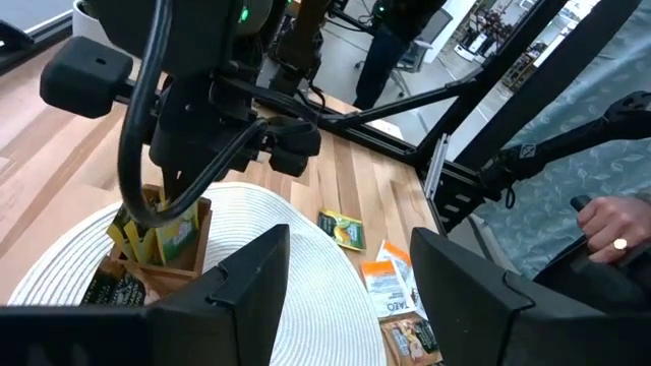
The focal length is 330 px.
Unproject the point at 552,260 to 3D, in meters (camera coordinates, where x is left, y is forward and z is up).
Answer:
(-1.437, 2.083, -0.480)

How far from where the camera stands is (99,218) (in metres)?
0.349

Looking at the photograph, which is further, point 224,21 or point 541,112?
point 541,112

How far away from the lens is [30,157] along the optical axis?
363mm

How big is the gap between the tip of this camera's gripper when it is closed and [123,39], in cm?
13.8

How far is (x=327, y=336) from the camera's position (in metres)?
0.379

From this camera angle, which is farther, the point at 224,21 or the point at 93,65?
the point at 93,65

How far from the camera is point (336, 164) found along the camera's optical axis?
0.654 m

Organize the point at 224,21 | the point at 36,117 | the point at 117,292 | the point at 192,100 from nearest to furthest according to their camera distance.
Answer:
the point at 224,21
the point at 192,100
the point at 117,292
the point at 36,117

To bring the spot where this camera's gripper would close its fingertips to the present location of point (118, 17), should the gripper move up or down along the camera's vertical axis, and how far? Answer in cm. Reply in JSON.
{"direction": "up", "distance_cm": 9.1}

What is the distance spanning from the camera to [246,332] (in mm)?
63

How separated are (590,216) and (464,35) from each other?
412.8 cm

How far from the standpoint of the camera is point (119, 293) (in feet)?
0.836

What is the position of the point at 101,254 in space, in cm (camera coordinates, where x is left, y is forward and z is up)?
(22.6, 32.5, -6.9)

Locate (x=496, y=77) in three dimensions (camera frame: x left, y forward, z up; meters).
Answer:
(-0.339, 0.655, 0.216)

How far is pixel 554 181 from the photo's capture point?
2.237 meters

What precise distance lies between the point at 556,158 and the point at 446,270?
0.810m

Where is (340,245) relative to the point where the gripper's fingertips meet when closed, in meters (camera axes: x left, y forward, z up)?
(-0.009, 0.385, -0.071)

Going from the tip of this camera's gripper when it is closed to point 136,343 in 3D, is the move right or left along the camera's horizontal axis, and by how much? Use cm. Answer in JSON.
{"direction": "left", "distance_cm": 3.0}

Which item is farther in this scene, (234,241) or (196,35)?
(234,241)

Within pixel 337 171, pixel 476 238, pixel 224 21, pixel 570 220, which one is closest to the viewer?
pixel 224 21

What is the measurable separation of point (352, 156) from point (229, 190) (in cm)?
31.4

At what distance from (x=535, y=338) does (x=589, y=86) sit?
2.626 meters

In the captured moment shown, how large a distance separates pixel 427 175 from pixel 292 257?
0.438 metres

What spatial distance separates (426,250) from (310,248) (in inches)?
14.79

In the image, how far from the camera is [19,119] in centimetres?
39.0

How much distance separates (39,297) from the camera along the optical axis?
0.277m
